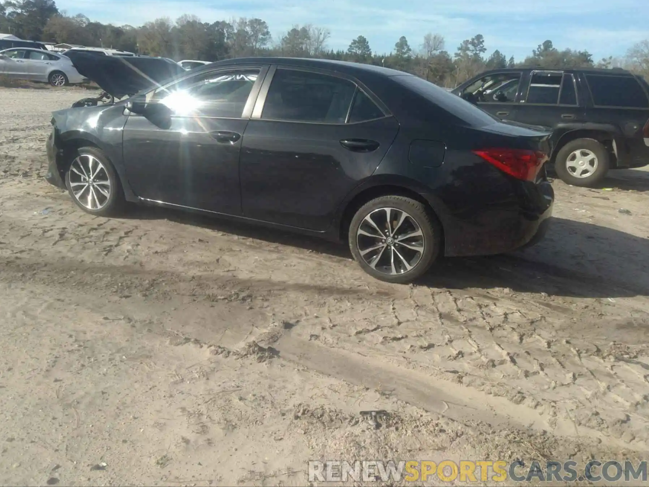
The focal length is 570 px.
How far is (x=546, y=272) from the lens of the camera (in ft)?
16.9

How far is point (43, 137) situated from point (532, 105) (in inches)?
339

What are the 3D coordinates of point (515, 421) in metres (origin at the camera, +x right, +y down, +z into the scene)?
(1.02, 0.95, 3.04)

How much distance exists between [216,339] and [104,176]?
2952 mm

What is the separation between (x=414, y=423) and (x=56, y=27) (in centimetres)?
6703

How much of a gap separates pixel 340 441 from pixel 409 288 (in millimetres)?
2070

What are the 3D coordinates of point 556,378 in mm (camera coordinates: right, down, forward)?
(1402, 815, 3456)

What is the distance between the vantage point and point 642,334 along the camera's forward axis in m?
4.10

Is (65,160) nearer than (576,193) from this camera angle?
Yes

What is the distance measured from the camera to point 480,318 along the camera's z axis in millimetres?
4204

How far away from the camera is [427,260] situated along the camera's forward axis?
455cm

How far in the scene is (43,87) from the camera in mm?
25194

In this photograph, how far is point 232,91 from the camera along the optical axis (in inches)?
206

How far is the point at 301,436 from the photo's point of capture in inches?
112

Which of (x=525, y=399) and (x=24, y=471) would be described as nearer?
(x=24, y=471)

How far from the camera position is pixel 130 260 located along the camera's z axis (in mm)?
4993

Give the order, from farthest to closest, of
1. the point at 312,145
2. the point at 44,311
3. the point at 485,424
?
the point at 312,145
the point at 44,311
the point at 485,424

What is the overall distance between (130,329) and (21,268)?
157 centimetres

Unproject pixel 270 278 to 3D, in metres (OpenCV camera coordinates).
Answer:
(-0.46, 0.29, 4.76)

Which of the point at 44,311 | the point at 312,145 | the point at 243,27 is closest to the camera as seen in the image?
the point at 44,311

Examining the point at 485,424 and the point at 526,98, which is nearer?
the point at 485,424

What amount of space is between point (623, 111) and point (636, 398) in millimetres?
6752

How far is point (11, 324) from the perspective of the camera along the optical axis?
12.4ft
